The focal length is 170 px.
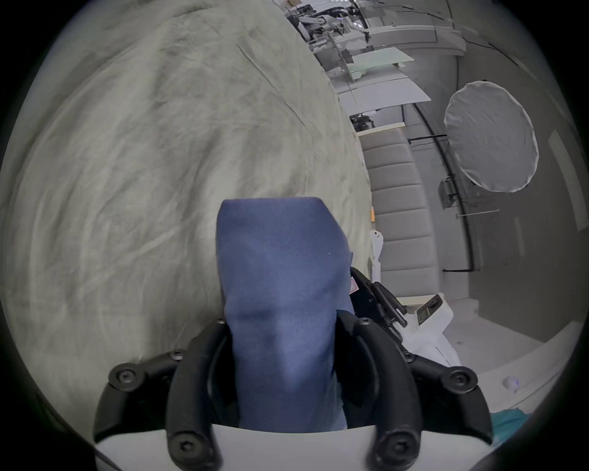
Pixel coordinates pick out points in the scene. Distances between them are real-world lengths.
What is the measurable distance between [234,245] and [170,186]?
0.046 m

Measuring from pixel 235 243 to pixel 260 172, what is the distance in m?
0.057

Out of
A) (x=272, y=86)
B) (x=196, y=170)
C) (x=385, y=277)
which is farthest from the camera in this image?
(x=385, y=277)

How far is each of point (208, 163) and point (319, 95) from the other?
0.407 metres

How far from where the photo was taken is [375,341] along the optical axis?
6.4cm

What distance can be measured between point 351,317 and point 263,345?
53mm

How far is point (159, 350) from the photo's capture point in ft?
0.166

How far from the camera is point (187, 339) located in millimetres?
65

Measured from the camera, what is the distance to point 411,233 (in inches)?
32.71

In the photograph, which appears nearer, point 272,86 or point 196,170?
point 196,170

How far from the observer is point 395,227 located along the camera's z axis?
88.7cm

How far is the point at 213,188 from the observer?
0.273 feet

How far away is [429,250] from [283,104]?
97.9 cm

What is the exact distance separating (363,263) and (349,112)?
9.381 ft

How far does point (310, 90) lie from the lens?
0.906ft

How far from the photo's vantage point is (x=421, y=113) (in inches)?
208.85

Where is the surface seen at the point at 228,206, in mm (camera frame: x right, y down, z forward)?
(-37, -17, 92)

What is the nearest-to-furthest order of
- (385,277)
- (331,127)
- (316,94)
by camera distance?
(316,94)
(331,127)
(385,277)

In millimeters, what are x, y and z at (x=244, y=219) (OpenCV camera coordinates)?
(-29, -10, 96)

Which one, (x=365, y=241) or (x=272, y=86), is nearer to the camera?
(x=272, y=86)

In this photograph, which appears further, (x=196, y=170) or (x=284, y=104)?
(x=284, y=104)

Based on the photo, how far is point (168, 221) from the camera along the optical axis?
6.1 centimetres

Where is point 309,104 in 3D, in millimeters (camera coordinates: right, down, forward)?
(25, -230, 247)
